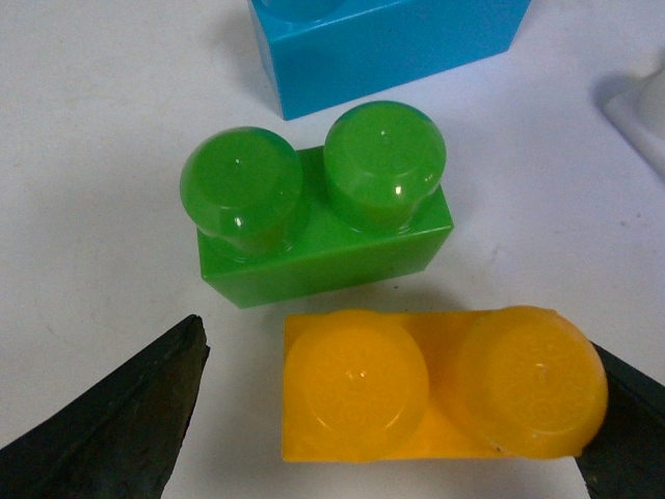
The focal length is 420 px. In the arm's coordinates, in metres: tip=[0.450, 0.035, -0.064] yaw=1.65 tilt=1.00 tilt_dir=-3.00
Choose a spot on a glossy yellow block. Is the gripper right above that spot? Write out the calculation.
Glossy yellow block: at (442, 386)
Going straight down, the gripper lands at: (367, 342)
Gap right in the image ≈ 0.014 m
Gap up in the image ≈ -0.012 m
Image right, in the arm's axes = (cos(yaw), sin(yaw)) = (cos(1.65), sin(1.65)) = (-0.079, 0.997)
Image up, in the arm's axes = (-sin(yaw), cos(yaw)) = (-0.997, -0.079)
Move = gap right × image right + gap up × image up = 0.014 × (-0.079, 0.997) + (-0.012) × (-0.997, -0.079) = (0.011, 0.015) m
Target = tip + move = (0.450, 0.035) + (0.011, 0.015) = (0.461, 0.050) m
Length of the move = √(0.011² + 0.015²) = 0.019 m
Lined up (within 0.02 m)? 0.019 < 0.02, so yes
